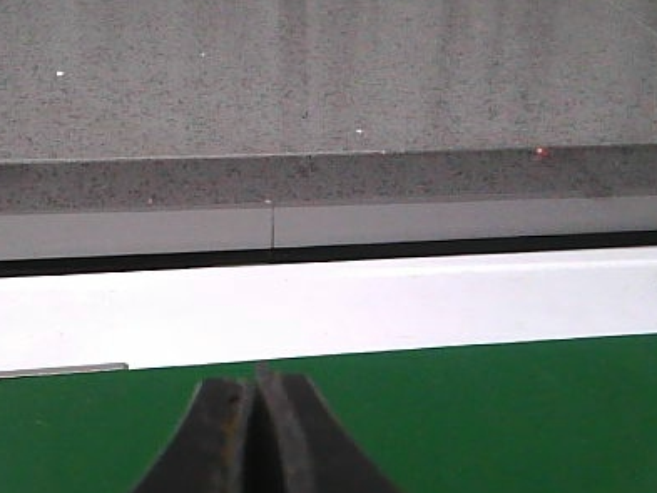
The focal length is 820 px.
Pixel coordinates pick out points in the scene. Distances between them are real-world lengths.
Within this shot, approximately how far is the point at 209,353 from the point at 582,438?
0.239 m

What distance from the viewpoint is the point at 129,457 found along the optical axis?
373 millimetres

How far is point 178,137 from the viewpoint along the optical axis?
0.580 m

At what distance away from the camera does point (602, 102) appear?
0.666m

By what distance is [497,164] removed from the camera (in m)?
0.600

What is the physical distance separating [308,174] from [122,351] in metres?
0.179

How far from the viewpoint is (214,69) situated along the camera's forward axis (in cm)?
69.2

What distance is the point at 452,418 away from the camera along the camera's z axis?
1.342 ft

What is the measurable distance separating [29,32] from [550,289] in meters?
0.509

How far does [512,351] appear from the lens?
1.484 ft

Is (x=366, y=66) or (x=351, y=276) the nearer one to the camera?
(x=351, y=276)

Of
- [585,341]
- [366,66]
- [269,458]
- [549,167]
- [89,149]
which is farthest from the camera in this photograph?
[366,66]

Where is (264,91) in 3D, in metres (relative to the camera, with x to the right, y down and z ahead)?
(-0.051, -0.125, 0.658)

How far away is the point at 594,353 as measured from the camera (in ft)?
1.495

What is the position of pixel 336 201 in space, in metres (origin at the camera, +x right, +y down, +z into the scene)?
(0.006, -0.033, 0.602)

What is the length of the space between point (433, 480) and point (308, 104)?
1.138 feet

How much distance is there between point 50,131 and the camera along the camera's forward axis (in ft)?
1.900

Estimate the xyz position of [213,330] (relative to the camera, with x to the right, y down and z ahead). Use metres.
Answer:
(-0.079, 0.057, 0.557)

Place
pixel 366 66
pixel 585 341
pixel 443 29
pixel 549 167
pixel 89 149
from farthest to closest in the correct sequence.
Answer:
pixel 443 29, pixel 366 66, pixel 549 167, pixel 89 149, pixel 585 341

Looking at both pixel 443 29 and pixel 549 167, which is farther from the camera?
pixel 443 29

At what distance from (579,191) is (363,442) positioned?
31.6cm

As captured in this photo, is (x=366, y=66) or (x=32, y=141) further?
(x=366, y=66)

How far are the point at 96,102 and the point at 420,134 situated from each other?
24.9 cm
